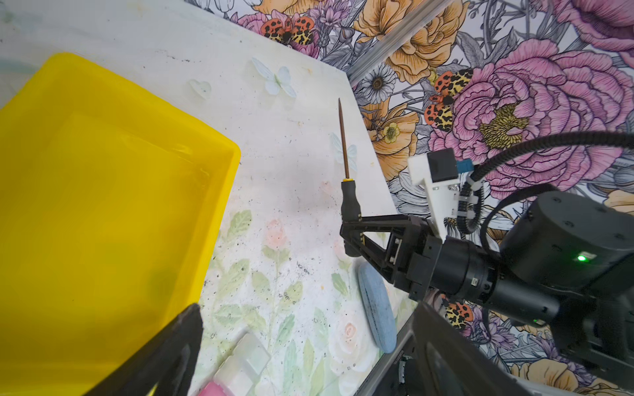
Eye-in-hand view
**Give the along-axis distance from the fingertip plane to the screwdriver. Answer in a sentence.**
Projected onto the approach axis, the distance from the fingertips to the screwdriver comes to 6.9 in.

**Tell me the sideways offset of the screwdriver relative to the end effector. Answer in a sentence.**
The side offset from the fingertips to the screwdriver works out to 1.9 in right.

